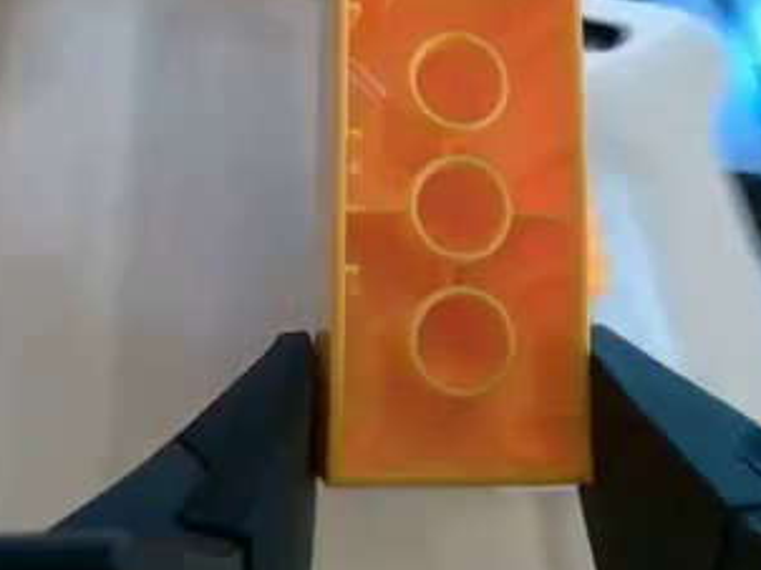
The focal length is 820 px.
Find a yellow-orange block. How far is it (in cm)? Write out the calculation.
Location: (459, 225)
Edges: (334, 216), (591, 221)
Size in pixels = sqrt((591 - 334)^2 + (221 - 216)^2) = 257 px
True size: about 3.1 cm
Depth = focal length * true size / size in pixels = 820 * 3.1 / 257 = 9.9 cm
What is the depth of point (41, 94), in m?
0.32
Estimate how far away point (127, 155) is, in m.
0.32
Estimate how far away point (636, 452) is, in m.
0.08
